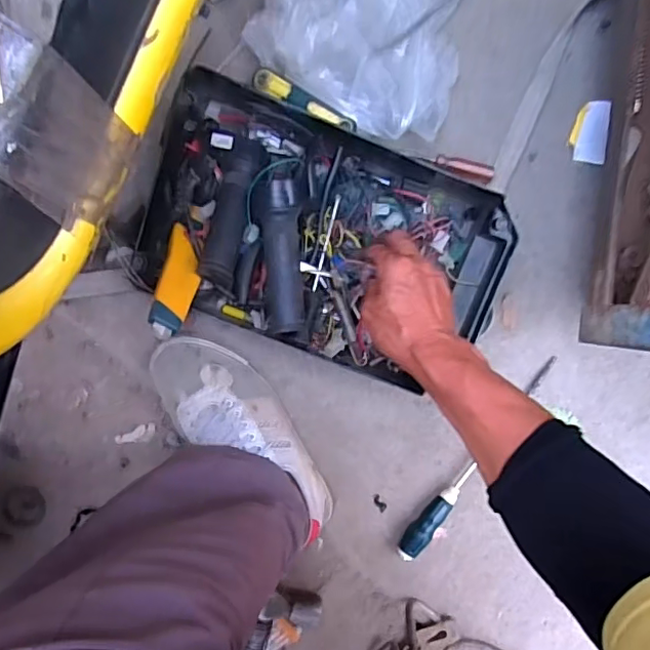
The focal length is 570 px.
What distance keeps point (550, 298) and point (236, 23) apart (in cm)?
44.3

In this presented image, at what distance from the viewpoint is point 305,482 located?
60.6 centimetres

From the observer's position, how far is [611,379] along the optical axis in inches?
26.43

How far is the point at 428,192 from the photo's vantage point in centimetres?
63.2

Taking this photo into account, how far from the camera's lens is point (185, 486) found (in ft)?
1.62

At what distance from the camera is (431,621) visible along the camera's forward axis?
0.66 m

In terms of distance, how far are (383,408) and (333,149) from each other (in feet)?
0.93

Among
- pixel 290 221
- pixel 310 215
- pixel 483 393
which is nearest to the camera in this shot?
pixel 483 393

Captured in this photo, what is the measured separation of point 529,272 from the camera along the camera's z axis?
666 millimetres

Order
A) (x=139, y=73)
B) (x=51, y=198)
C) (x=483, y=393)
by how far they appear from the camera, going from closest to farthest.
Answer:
(x=51, y=198) < (x=139, y=73) < (x=483, y=393)

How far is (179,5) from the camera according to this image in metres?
0.38

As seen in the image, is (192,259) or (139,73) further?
(192,259)

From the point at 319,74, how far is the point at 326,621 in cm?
62.0

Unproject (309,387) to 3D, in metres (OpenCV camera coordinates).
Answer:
(-0.019, 0.076, 0.657)

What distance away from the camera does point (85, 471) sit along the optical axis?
25.24 inches

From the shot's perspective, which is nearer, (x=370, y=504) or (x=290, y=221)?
(x=290, y=221)

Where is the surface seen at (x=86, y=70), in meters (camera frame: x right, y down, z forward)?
(-0.123, -0.126, 0.321)

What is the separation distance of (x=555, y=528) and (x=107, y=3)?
1.333ft

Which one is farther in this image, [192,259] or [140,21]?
[192,259]

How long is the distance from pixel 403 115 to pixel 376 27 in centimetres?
8.0

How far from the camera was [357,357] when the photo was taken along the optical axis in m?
0.62

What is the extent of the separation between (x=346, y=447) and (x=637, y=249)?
360mm

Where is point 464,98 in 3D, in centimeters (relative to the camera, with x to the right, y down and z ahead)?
(14.5, -22.6, 65.3)
